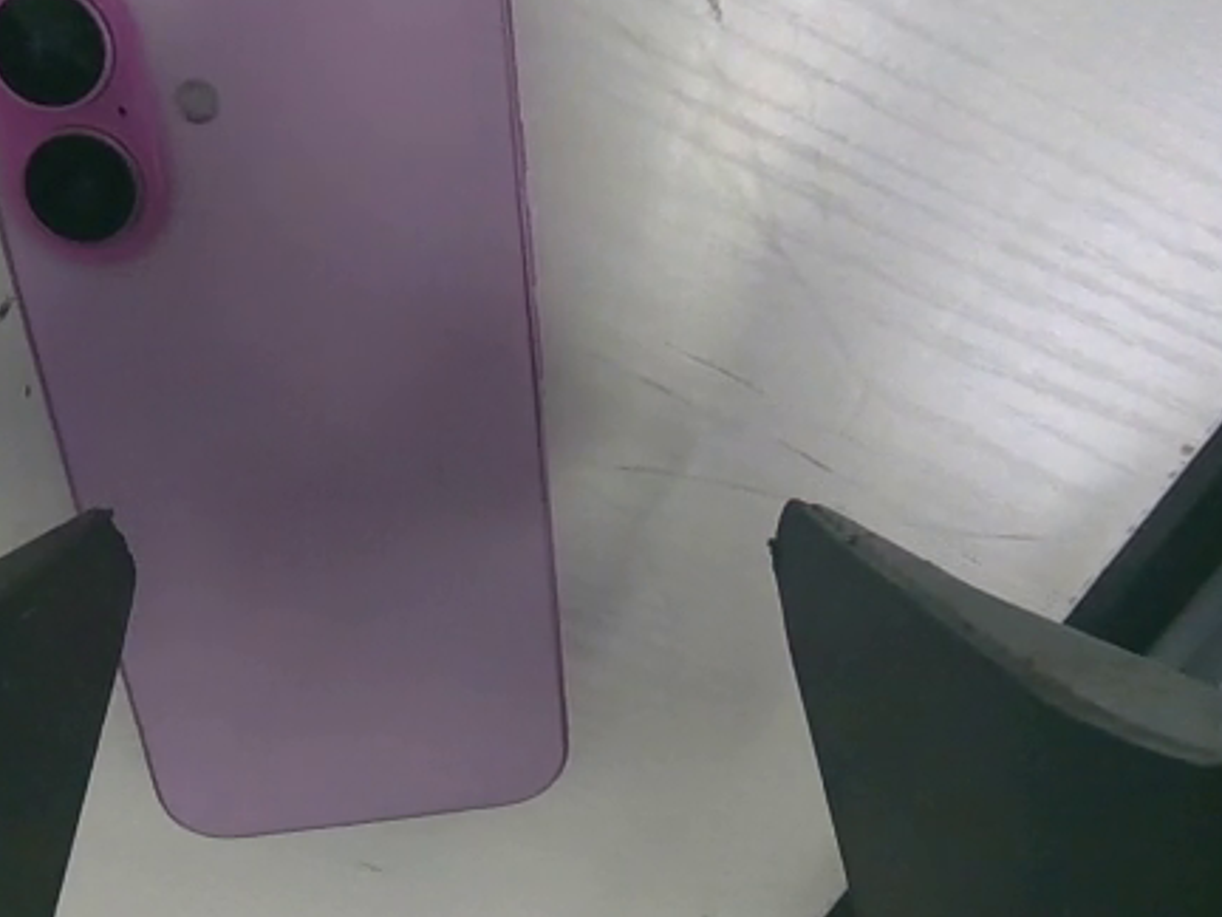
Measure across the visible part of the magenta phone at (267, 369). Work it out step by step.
Physical size ≈ 7.1 cm
Opposite edges: (46, 394), (535, 340)
Apparent size = √((535 − 46)² + (394 − 340)²) = 492 px
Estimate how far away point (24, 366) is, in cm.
16.2
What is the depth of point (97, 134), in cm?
14.1
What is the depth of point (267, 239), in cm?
15.0
